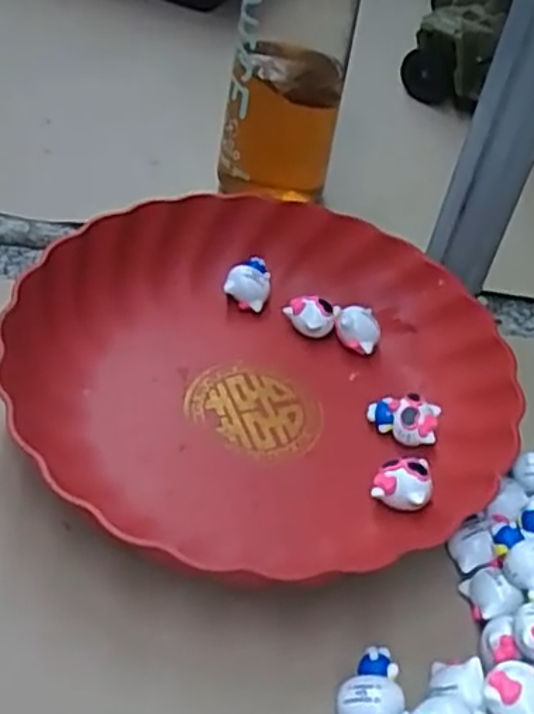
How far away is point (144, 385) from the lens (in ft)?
1.418

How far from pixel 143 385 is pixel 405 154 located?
0.514 meters

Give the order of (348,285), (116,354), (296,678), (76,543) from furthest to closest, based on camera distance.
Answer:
(348,285)
(116,354)
(76,543)
(296,678)

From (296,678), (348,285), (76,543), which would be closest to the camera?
(296,678)

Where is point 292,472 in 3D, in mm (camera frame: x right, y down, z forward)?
(12, 55, 411)

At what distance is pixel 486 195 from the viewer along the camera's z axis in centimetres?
45.1

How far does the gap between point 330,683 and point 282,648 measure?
2.3 cm

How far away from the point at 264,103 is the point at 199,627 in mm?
317

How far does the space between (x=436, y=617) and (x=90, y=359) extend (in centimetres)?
20.7

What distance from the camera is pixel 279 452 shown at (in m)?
0.420

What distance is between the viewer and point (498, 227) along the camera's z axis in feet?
1.531

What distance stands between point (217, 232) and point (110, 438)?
0.150 metres

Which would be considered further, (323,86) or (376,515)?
(323,86)

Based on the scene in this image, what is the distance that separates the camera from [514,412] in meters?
0.400

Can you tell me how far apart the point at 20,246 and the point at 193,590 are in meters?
0.248

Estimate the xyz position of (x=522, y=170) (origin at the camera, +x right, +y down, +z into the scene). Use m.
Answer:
(0.138, -0.101, 0.445)

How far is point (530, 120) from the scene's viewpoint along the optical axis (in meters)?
0.420

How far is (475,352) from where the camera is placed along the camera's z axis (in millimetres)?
445

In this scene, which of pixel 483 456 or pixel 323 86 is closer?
pixel 483 456

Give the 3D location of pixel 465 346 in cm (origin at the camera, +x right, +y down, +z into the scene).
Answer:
(10.8, -0.6, 45.3)

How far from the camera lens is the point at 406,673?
35.4 centimetres

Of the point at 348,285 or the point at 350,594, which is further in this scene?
the point at 348,285

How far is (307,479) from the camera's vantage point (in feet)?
1.339
